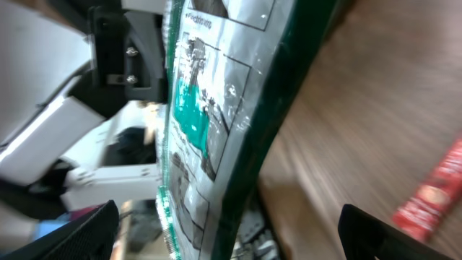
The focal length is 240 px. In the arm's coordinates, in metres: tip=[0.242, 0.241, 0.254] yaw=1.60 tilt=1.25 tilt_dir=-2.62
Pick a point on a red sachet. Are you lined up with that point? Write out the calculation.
Red sachet: pixel (417, 216)
Where the gripper would land if it went straight down: (456, 252)
Error right in the picture ≈ -0.016 m
Error up in the picture ≈ 0.034 m
Picture right, in the arm's axes = (cos(yaw), sin(yaw)) = (cos(1.60), sin(1.60)) = (-0.029, 1.000)
Picture up, in the arm's axes = (-sin(yaw), cos(yaw)) = (-1.000, -0.029)
Move = error right * picture right + error up * picture up = -0.016 * (-0.029, 1.000) + 0.034 * (-1.000, -0.029) = (-0.034, -0.017) m
New position = tip + move = (0.242, 0.241) + (-0.034, -0.017) = (0.208, 0.224) m
Distance to move = sqrt((-0.034)^2 + (-0.017)^2) = 0.038 m
Lined up (within 0.02 m)? 0.038 >= 0.02, so no
